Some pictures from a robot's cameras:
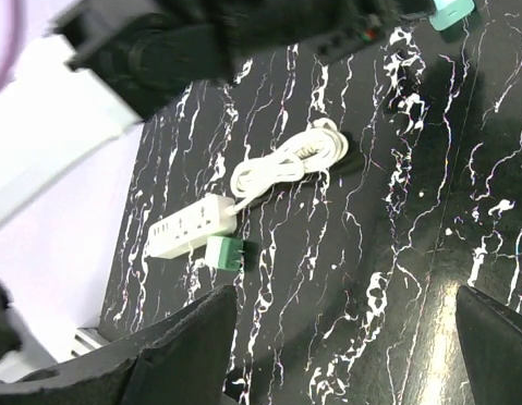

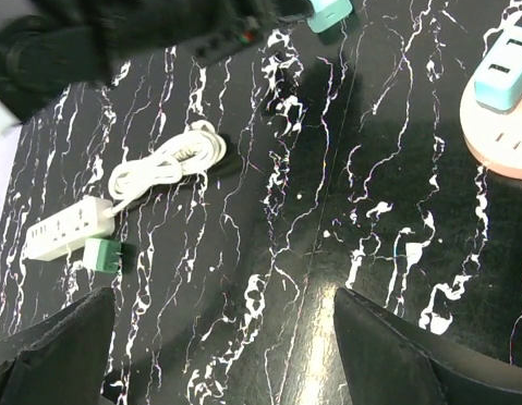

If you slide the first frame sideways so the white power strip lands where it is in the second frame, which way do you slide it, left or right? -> Left
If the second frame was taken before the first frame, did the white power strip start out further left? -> Yes
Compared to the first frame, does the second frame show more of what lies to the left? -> No
